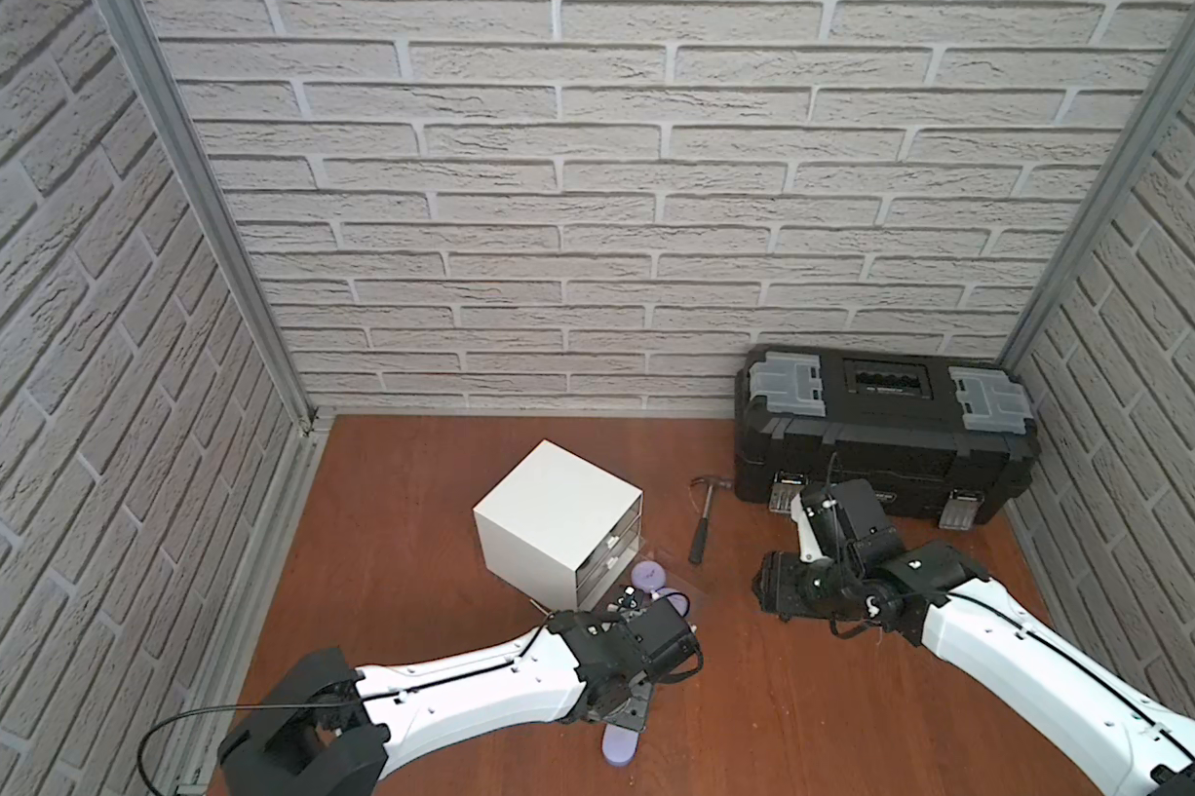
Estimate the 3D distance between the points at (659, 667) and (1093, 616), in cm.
69.9
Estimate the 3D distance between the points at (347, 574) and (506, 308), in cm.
46.7
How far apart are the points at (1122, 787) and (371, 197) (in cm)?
100.8
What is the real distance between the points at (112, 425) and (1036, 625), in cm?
91.5
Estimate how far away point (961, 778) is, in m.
0.854
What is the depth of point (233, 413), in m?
1.045
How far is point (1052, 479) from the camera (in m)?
1.071
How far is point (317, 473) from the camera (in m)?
1.152
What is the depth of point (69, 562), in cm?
72.0
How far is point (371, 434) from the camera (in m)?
1.213
